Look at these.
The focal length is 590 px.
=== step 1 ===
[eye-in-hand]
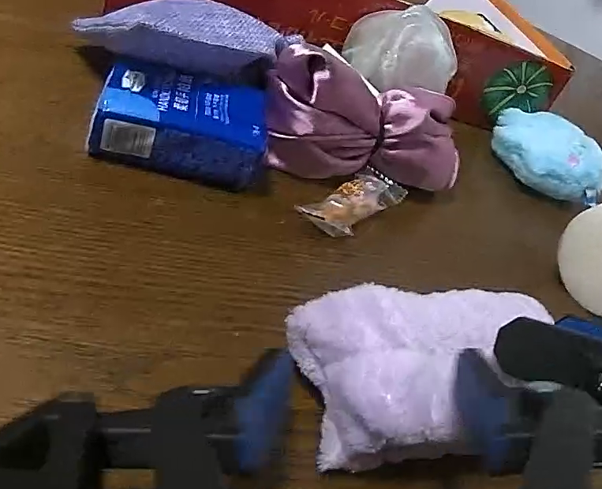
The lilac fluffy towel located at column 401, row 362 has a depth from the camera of 16 centimeters.
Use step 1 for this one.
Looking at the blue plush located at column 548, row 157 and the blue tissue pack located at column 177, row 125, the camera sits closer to the blue tissue pack.
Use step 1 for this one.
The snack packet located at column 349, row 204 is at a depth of 26 centimeters.
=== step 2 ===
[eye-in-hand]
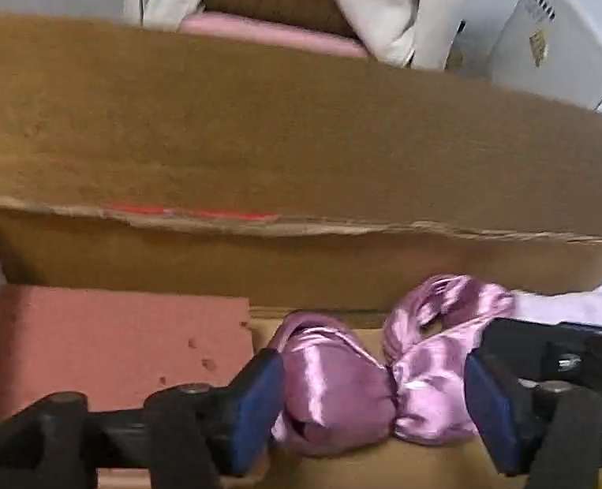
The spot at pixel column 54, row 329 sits 20 centimeters from the camera.
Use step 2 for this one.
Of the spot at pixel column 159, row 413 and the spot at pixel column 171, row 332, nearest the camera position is the spot at pixel column 159, row 413.
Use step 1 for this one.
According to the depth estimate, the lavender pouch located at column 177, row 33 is 24 centimeters from the camera.
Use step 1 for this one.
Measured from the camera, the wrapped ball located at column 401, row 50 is 29 centimeters away.
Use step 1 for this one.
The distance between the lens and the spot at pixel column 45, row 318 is 18 centimeters.
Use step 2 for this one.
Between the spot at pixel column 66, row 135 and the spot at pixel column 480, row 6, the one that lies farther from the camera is the spot at pixel column 480, row 6.
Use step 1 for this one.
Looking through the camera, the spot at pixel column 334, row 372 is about 16 centimeters away.
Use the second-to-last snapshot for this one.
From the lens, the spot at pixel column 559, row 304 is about 29 centimeters away.
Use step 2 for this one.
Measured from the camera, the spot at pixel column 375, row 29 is 87 centimeters away.
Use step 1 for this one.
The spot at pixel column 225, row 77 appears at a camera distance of 27 centimeters.
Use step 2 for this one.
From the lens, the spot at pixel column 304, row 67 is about 40 centimeters away.
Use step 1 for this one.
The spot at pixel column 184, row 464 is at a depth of 8 centimeters.
